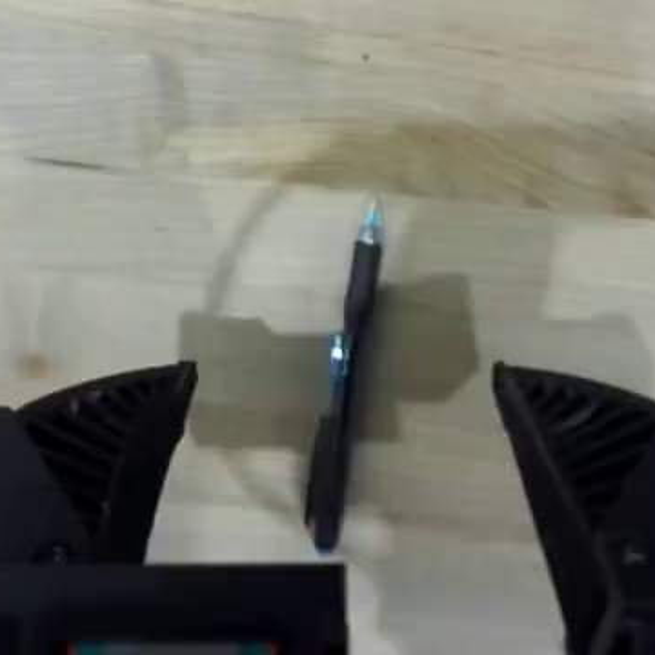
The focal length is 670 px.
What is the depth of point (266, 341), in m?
0.274
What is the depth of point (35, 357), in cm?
27.9
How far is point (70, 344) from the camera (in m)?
0.278
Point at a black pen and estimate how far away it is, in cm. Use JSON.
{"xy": [348, 342], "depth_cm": 26.6}
